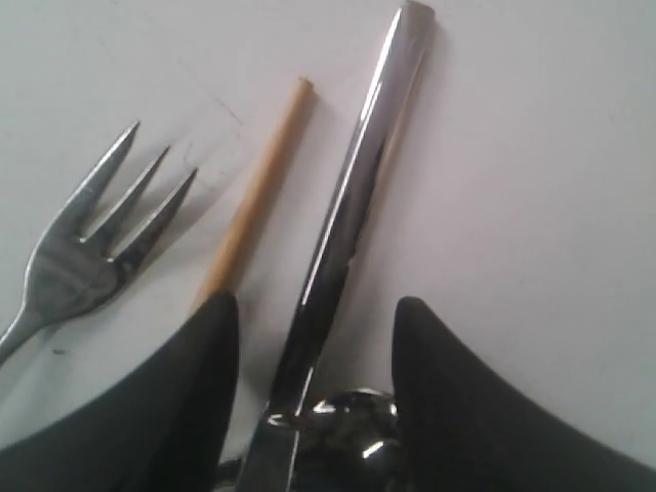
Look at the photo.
How far away does the surface at (463, 226) sit from the point where this was shot, in meters? Roughly is fine.
0.15 m

How far is the surface at (289, 375) from where the picture was taken, in meters? Roughly is fine.
0.13 m

please estimate depth for the surface at (39, 271)
(Unit: meters) Roughly is fine.
0.13 m

Between the surface at (380, 357) and the surface at (140, 426), what's closest to the camera?
The surface at (140, 426)

Give me the direct distance from the surface at (463, 226) to the surface at (228, 78). (Unit: meters) Roughly is fine.
0.08 m

From where this photo was taken, how far away is the surface at (228, 78), in meters? Roughly is fine.
0.14 m

Report the depth value at the surface at (317, 87). (Unit: meters) Roughly is fine.
0.14 m

I'd like to know the distance between the surface at (380, 357) and the surface at (289, 375). (Unit: meters) Roughly is fine.
0.03 m

